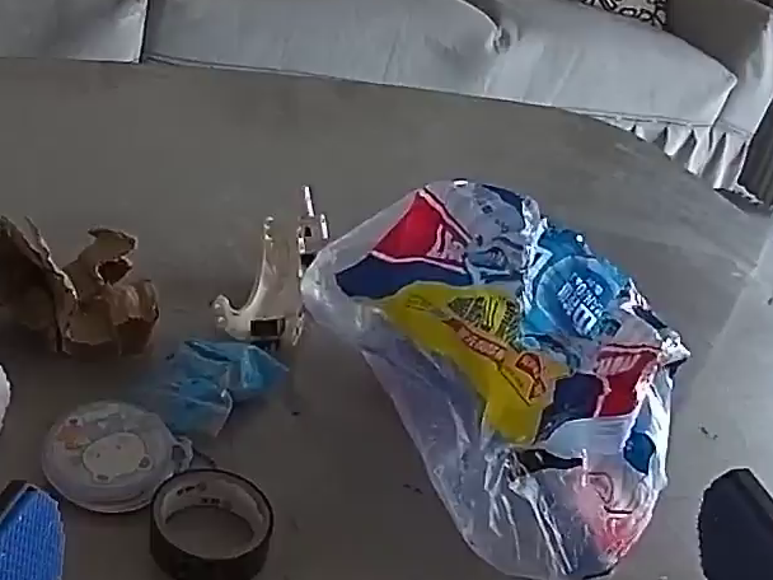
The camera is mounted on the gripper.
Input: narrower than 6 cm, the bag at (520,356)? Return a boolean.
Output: False
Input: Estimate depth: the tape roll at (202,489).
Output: 30.2 cm.
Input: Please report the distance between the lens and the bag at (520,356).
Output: 30.1 cm.
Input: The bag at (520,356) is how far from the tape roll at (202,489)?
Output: 13.7 cm.
